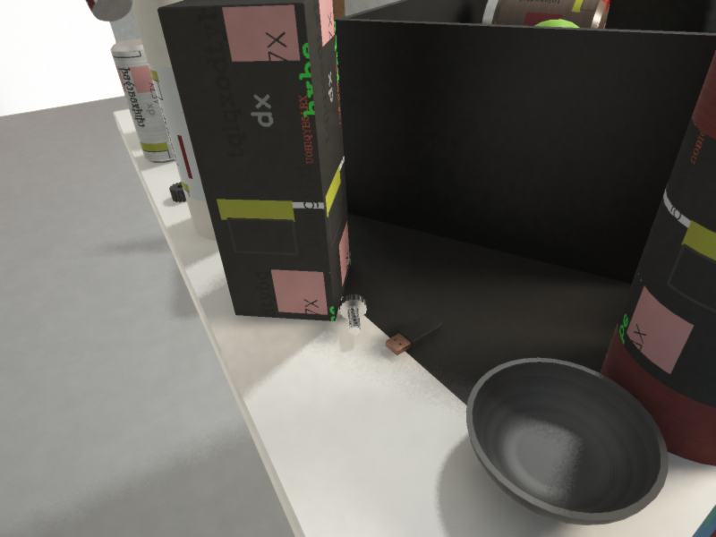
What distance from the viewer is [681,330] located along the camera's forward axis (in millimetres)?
214

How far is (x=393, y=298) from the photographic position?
35.8 cm

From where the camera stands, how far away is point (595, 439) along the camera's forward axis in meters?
0.25

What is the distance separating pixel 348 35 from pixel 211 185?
175mm

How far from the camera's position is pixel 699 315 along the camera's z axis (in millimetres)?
205

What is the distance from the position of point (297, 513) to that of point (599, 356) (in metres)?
0.20

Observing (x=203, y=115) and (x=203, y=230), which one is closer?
(x=203, y=115)

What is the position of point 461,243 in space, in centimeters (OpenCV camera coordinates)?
(9.0, -2.1, 41.4)

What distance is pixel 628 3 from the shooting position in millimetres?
568

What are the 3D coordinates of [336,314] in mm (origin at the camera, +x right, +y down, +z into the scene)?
(-16, 33, 341)

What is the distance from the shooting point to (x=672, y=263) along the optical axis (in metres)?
0.21

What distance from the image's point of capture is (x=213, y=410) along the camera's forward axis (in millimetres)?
1369

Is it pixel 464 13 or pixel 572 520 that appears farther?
pixel 464 13

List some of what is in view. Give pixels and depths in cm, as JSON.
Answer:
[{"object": "can", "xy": [142, 100], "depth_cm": 54.8}, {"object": "box", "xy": [267, 147], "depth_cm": 26.8}, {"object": "bolt", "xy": [353, 311], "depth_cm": 32.7}, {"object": "bowl", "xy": [566, 441], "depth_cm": 24.9}]

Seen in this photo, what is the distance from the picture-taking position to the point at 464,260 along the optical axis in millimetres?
393

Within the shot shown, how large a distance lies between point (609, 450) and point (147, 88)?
559 mm

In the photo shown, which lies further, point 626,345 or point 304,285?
point 304,285

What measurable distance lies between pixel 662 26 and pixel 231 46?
560mm
